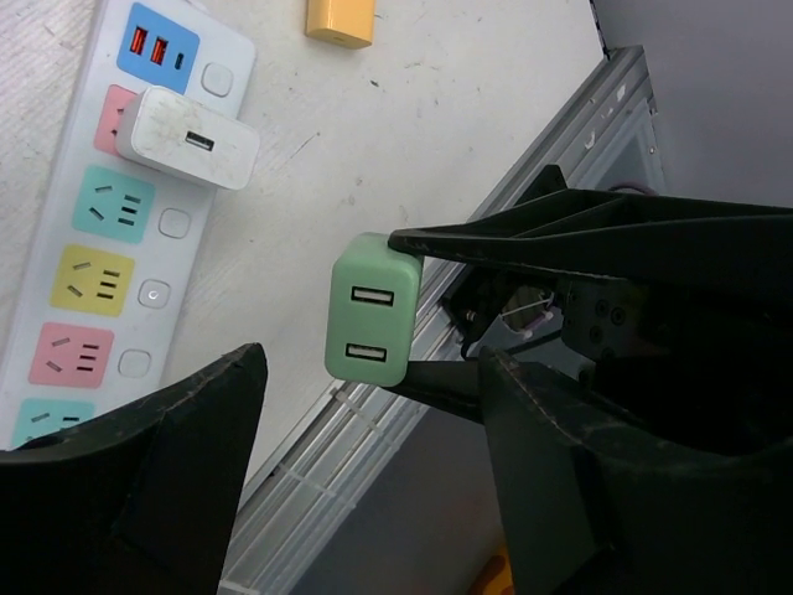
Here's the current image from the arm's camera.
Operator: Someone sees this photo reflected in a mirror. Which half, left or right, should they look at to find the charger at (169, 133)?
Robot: Right
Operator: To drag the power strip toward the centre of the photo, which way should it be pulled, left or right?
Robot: Right
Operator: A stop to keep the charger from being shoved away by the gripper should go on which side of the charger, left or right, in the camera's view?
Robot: Left
